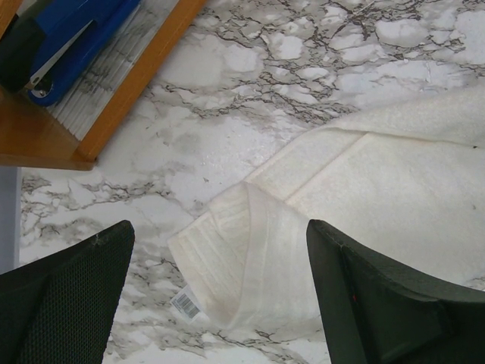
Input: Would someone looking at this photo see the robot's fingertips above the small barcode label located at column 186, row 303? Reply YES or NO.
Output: YES
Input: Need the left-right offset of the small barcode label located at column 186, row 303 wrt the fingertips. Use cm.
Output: 4.0 cm left
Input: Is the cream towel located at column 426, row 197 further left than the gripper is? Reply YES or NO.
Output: NO
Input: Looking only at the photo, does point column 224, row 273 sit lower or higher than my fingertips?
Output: lower
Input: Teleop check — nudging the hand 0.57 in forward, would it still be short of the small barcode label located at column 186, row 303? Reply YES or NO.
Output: YES
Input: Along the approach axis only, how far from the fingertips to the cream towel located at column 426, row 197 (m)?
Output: 0.078 m
